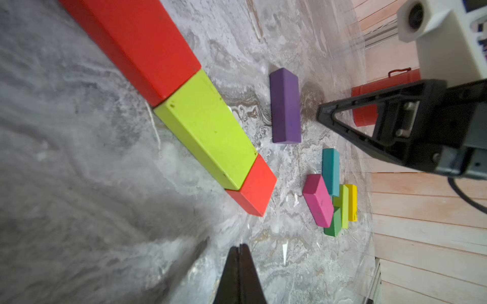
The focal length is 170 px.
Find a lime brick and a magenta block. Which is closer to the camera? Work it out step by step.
Lime brick: pixel (195, 114), depth ≈ 8.3 cm
Magenta block: pixel (315, 192), depth ≈ 18.1 cm
Compare the depths: 8.3 < 18.1
Closer: lime brick
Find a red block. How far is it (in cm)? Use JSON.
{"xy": [132, 29], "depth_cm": 6.5}
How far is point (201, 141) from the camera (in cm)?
8.4
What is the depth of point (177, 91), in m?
0.077
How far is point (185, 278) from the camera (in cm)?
9.1
